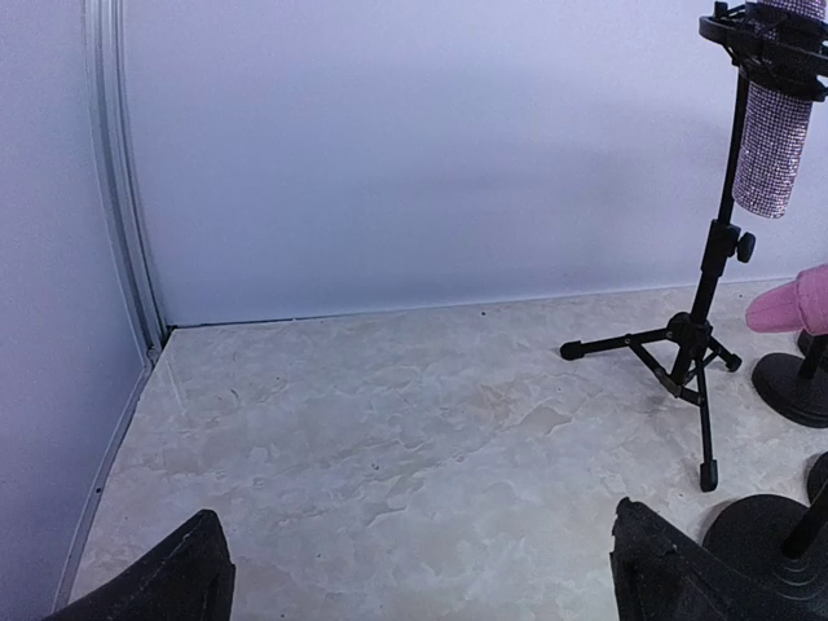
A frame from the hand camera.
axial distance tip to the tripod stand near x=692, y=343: 0.207 m
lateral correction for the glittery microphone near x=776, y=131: 0.188 m to the right
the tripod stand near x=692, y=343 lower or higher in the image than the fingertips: higher
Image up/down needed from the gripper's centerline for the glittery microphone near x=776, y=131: up
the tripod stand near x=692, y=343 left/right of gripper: right
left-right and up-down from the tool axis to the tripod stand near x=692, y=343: 0.217 m to the right / 0.073 m down
